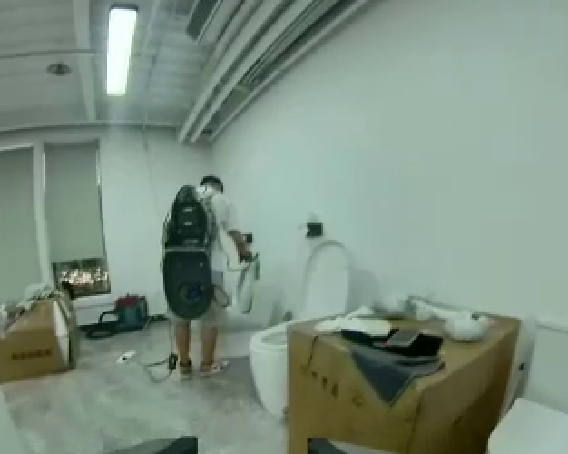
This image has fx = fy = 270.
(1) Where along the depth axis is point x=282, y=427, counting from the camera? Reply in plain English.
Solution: Seen from the camera, point x=282, y=427 lies at a depth of 1.13 m.
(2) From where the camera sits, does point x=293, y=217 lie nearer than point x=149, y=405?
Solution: no
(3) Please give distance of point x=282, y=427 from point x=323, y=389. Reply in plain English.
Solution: Point x=282, y=427 and point x=323, y=389 sit about 0.68 m from each other.
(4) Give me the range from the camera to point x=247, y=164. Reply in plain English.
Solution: The estimated depth of point x=247, y=164 from the camera is 2.93 m.
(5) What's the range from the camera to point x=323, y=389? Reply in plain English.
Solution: From the look of it, point x=323, y=389 is 0.72 m from the camera.
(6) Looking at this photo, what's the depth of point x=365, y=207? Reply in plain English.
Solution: Looking through the camera, point x=365, y=207 is about 1.66 m away.
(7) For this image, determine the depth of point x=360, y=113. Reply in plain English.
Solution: In camera coordinates, point x=360, y=113 has a depth of 1.70 m.
